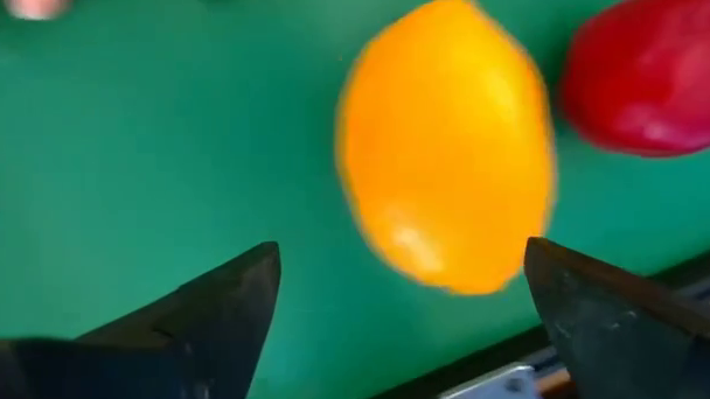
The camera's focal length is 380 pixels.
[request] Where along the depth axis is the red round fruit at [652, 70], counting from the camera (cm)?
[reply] 13.4
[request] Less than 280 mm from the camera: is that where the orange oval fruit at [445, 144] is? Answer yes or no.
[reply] Yes.
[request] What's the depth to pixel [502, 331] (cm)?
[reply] 21.7
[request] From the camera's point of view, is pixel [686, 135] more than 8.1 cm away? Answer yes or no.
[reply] Yes.
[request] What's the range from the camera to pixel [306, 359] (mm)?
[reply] 203
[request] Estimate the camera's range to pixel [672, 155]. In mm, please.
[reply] 154
